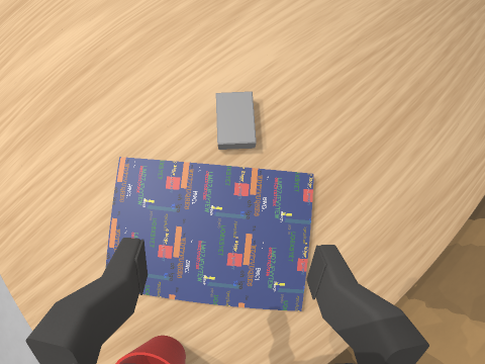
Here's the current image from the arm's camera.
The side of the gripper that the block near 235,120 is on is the right.
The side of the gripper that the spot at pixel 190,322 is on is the left.
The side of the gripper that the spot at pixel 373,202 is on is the right.
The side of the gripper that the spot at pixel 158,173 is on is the left.
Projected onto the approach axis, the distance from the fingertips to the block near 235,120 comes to 25 centimeters.
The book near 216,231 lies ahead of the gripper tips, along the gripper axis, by 19 centimeters.
